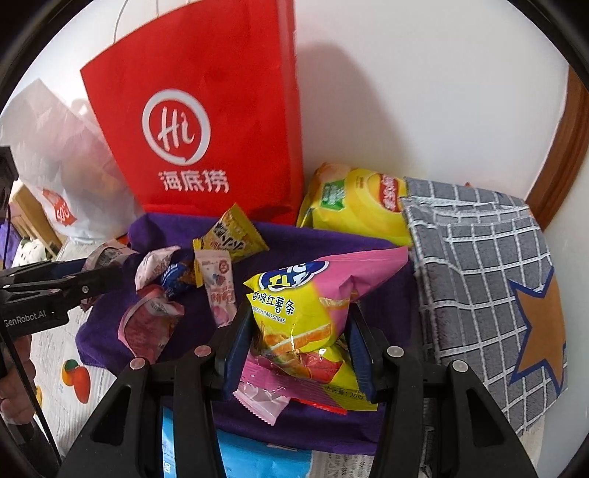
Question: camera to the grey checked cloth @ column 479, row 279 distance pls
In inches, please. Answer in JSON.
Answer: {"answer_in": 8.0}

Question: What's the distance between the grey checked cloth @ column 479, row 279 and the pink-yellow pouch @ column 309, row 316? In inches, please. Answer in JSON.
Answer: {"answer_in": 9.3}

Question: I'd like to know how much farther the yellow chip bag @ column 353, row 206 is than the pink-yellow pouch @ column 309, row 316 from where the camera is. In inches, please. Answer in JSON.
Answer: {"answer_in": 6.5}

Question: Work out whether pixel column 321, row 143 or pixel column 381, row 247 is the more distant one. Answer in JSON.
Answer: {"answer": "pixel column 321, row 143"}

Question: Where along the depth axis is pixel column 334, row 357, counting from the camera? In inches, please. Answer in JSON.
Answer: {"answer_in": 3.5}

Question: For this image, determine the depth of pixel column 138, row 288. In inches, please. Answer in JSON.
Answer: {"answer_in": 8.4}

Question: Say the depth of pixel column 405, row 109. In inches, please. Answer in JSON.
Answer: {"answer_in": 9.1}

